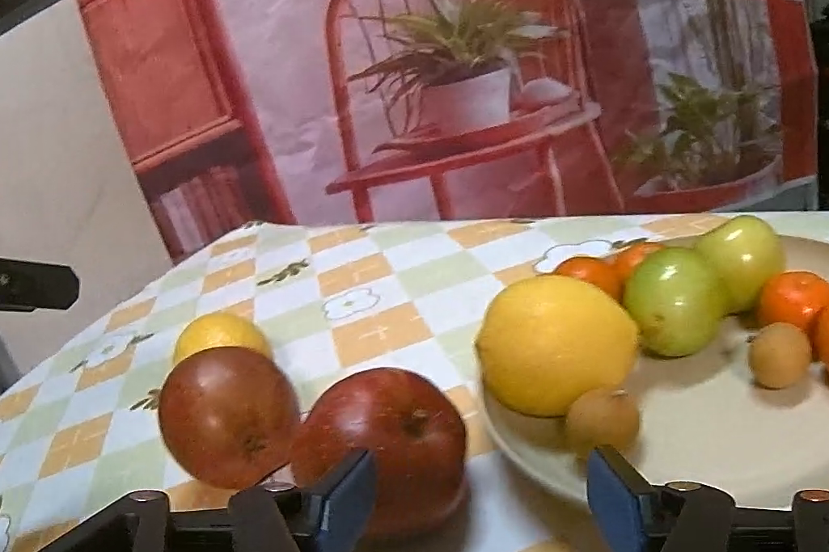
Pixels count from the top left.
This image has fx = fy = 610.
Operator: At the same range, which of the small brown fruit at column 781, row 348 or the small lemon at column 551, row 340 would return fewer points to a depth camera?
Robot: the small brown fruit
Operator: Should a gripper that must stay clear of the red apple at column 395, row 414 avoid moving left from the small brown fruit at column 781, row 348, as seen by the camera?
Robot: yes
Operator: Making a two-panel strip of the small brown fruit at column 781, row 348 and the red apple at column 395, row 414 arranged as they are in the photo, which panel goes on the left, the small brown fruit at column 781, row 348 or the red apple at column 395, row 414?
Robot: the red apple
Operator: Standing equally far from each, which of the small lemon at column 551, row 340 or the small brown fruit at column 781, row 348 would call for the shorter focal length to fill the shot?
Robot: the small lemon
